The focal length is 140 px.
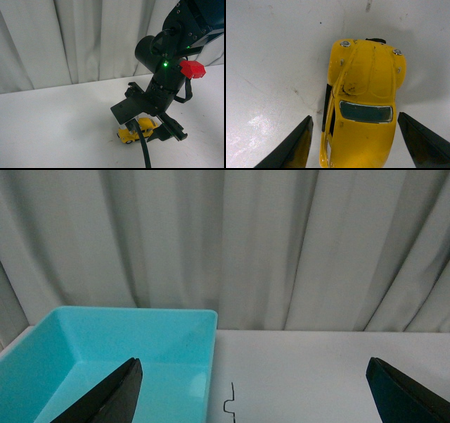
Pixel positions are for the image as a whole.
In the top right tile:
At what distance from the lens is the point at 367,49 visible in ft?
0.265

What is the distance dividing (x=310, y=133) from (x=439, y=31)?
0.121m

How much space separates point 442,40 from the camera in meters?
0.107

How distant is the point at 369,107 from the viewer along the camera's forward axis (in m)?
0.081

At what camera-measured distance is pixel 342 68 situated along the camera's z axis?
0.081 m

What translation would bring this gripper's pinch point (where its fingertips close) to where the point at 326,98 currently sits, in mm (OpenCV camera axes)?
(-17, -13, 4)

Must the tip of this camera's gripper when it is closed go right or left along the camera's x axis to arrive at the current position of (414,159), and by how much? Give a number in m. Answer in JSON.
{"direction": "right", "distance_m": 0.035}

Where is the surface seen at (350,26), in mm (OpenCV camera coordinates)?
(9, -41, 97)

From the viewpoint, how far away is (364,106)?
8.1 cm

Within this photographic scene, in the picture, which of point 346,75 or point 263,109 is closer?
point 346,75

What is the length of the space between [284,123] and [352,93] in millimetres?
64

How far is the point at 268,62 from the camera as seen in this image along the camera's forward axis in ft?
0.318

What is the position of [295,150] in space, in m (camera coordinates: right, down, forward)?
(-0.022, 0.035, 0.073)

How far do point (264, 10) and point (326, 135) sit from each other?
0.092 metres

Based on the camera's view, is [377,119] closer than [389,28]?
Yes

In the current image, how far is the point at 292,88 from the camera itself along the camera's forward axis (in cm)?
10.3

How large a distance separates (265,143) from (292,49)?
3.09 inches

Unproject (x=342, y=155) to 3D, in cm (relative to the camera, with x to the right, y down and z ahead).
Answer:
(0.2, 4.0, 8.1)

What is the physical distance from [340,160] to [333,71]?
0.172ft

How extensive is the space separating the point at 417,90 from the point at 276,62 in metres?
0.112

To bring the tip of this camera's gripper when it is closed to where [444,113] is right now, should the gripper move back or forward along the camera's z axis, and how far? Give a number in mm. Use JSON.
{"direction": "forward", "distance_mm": 22}

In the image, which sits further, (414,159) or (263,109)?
(263,109)

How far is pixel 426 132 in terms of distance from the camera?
2.96 inches

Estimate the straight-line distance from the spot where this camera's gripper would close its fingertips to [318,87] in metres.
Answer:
0.032

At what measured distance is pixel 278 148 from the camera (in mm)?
70
